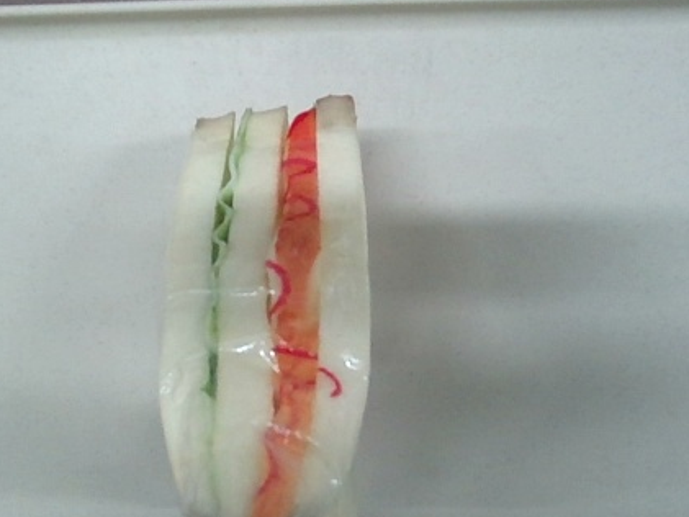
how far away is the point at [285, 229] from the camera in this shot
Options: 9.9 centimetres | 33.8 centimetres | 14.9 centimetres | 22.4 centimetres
14.9 centimetres

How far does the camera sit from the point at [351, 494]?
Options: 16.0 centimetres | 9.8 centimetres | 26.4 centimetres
26.4 centimetres

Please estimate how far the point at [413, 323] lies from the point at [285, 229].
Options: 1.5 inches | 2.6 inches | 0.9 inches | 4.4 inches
4.4 inches

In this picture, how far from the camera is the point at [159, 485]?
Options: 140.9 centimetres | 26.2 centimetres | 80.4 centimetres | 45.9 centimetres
26.2 centimetres

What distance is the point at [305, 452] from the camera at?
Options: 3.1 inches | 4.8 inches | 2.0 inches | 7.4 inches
4.8 inches

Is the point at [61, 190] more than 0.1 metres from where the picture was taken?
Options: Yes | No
Yes

